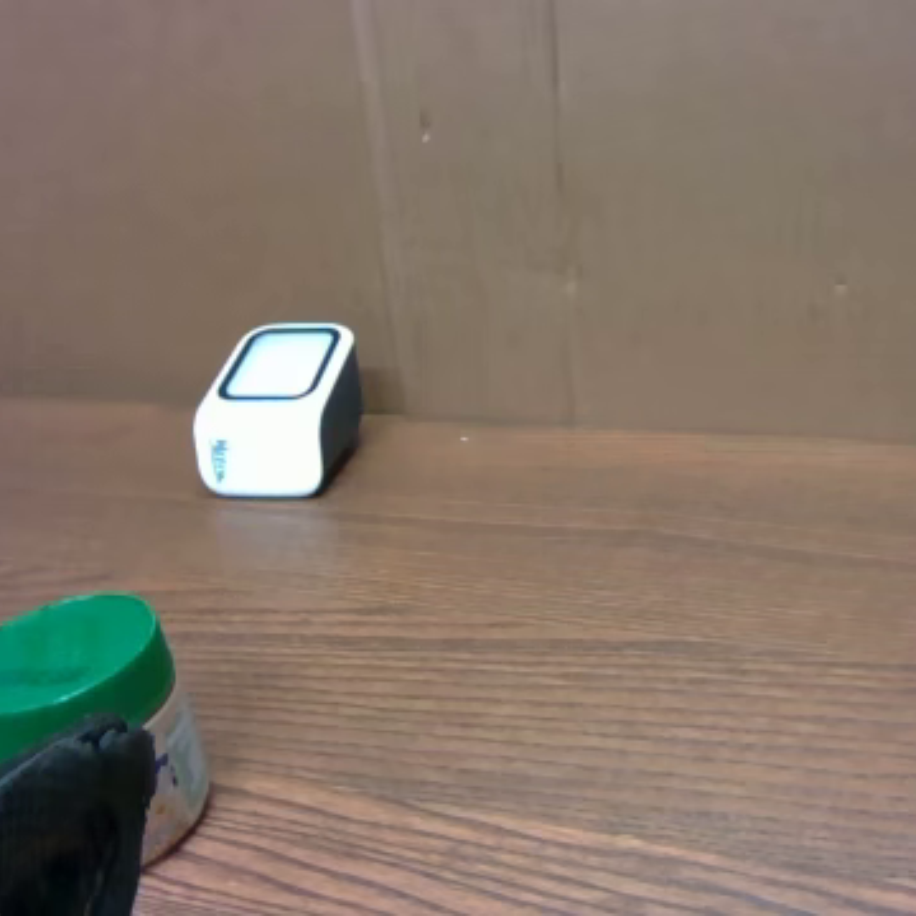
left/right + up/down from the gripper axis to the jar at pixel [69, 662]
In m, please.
You'd move 0.173 m left and 0.109 m down.
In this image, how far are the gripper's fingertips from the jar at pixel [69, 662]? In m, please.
Close to 0.254 m.
